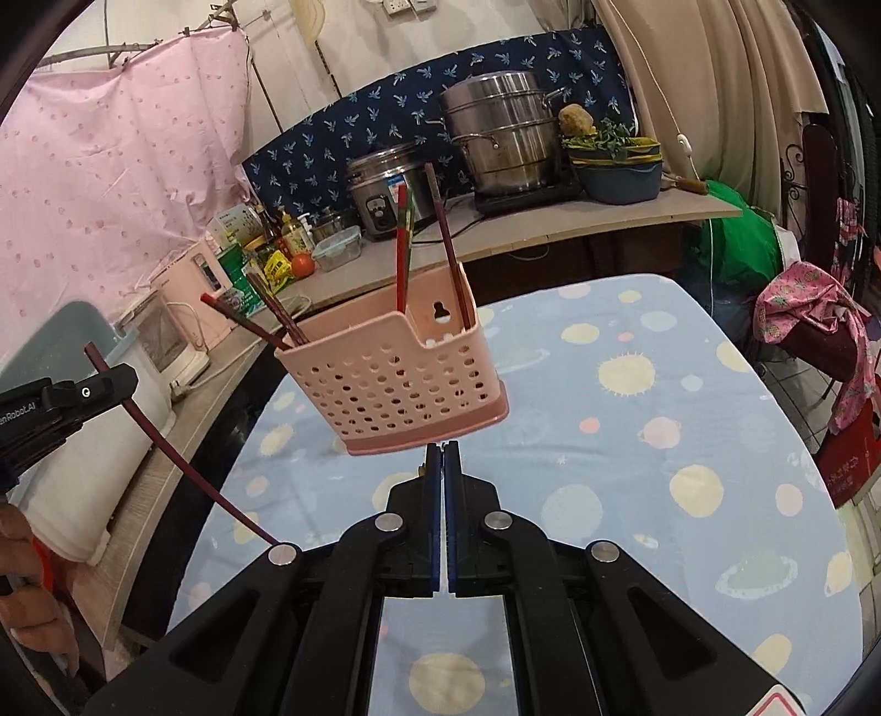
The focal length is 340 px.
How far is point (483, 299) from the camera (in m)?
0.812
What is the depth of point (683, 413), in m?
0.251
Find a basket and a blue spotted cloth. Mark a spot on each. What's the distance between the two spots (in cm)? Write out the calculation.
Basket: pixel (384, 376), depth ≈ 29.8 cm
Blue spotted cloth: pixel (298, 170), depth ≈ 105.9 cm
Gap across the image ≈ 91.9 cm
Depth gap = 105.9 - 29.8 = 76.1 cm
Total distance = √(gap across the image² + depth gap²) = √(91.9² + 76.1²) = 119.3 cm
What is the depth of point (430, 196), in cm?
90.8
